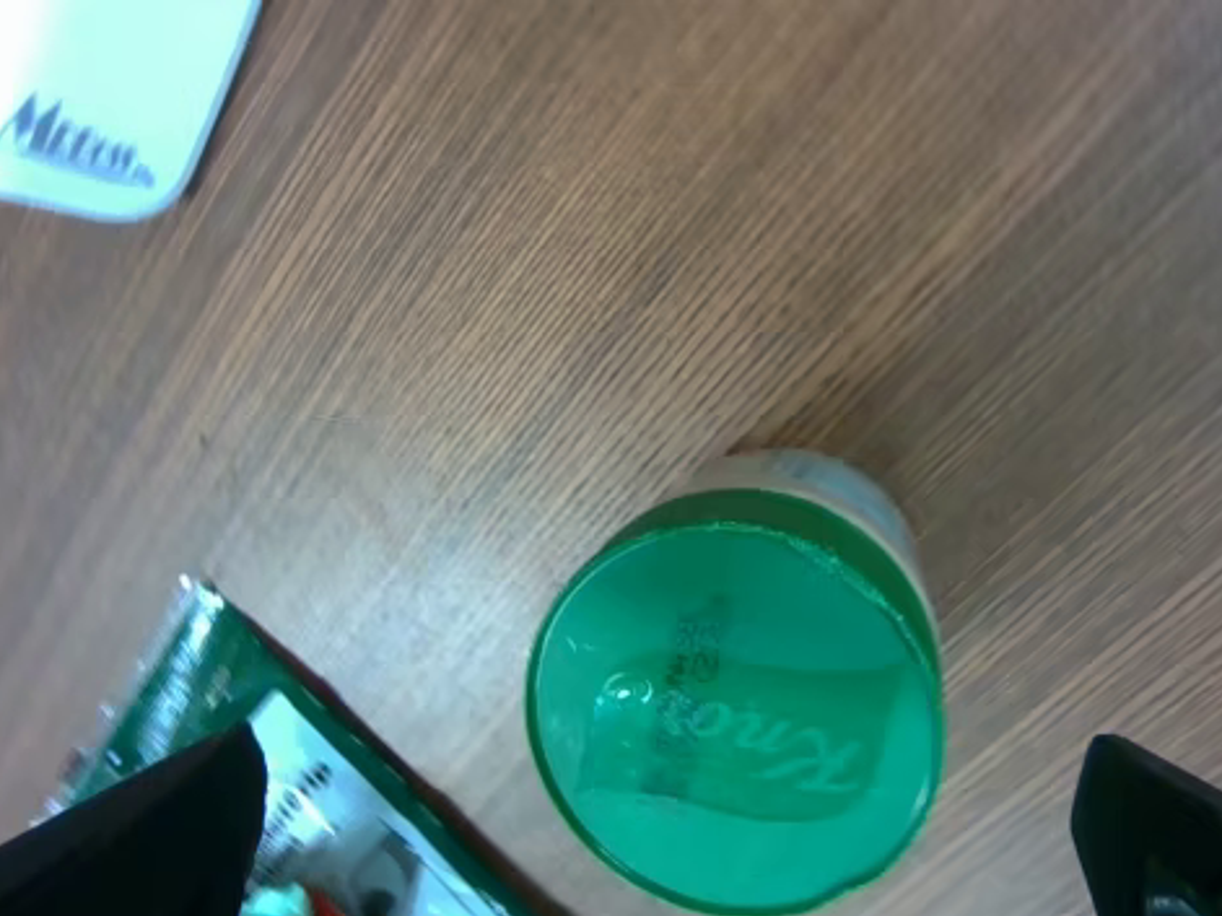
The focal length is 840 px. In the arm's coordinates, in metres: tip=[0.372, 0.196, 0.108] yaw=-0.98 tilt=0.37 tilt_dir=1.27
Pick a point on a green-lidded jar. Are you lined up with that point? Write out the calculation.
Green-lidded jar: at (738, 683)
Spot straight below the gripper: (718, 672)
Gap right in the image: about 0.004 m
Gap up in the image: about -0.001 m
Image right, in the arm's axes = (cos(yaw), sin(yaw)) = (cos(-0.98), sin(-0.98)) = (0.557, -0.830)
Image up, in the arm's axes = (-sin(yaw), cos(yaw)) = (0.830, 0.557)
Move = gap right * image right + gap up * image up = 0.004 * (0.557, -0.830) + (-0.001) * (0.830, 0.557) = (0.001, -0.004) m
Target = tip + move = (0.372, 0.196) + (0.001, -0.004) = (0.373, 0.192) m
Length of the move = sqrt(0.001^2 + (-0.004)^2) = 0.004 m
Lined up (within 0.02 m)? 0.004 < 0.02, so yes
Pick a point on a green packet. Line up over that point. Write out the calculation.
Green packet: at (369, 839)
Spot straight below the gripper: (718, 672)
Gap right in the image: about -0.115 m
Gap up in the image: about -0.092 m
Image right, in the arm's axes = (cos(yaw), sin(yaw)) = (cos(-0.98), sin(-0.98)) = (0.557, -0.830)
Image up, in the arm's axes = (-sin(yaw), cos(yaw)) = (0.830, 0.557)
Move = gap right * image right + gap up * image up = -0.115 * (0.557, -0.830) + (-0.092) * (0.830, 0.557) = (-0.140, 0.044) m
Target = tip + move = (0.372, 0.196) + (-0.140, 0.044) = (0.232, 0.240) m
Length of the move = sqrt((-0.140)^2 + 0.044^2) = 0.147 m
Lined up before moving (within 0.02 m)? 0.147 >= 0.02, so no
